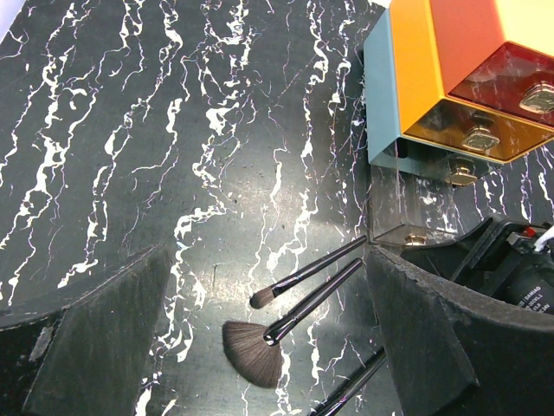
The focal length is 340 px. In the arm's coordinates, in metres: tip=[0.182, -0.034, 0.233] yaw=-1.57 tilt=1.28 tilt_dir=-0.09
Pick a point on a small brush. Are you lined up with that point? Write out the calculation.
Small brush: at (266, 295)
Spot straight below the gripper: (207, 309)
Error right in the image ~ 0.061 m
Error up in the image ~ 0.016 m
Image right, in the arm's axes = (cos(yaw), sin(yaw)) = (cos(-1.57), sin(-1.57)) = (0.001, -1.000)
Image up, in the arm's axes = (-sin(yaw), cos(yaw)) = (1.000, 0.001)
Move = error right * image right + error up * image up = 0.061 * (0.001, -1.000) + 0.016 * (1.000, 0.001) = (0.016, -0.061) m
Goal = tip + move = (0.182, -0.034) + (0.016, -0.061) = (0.198, -0.095) m
Distance to move = sqrt(0.016**2 + (-0.061)**2) = 0.063 m
Lined up (within 0.02 m)? 0.063 >= 0.02, so no
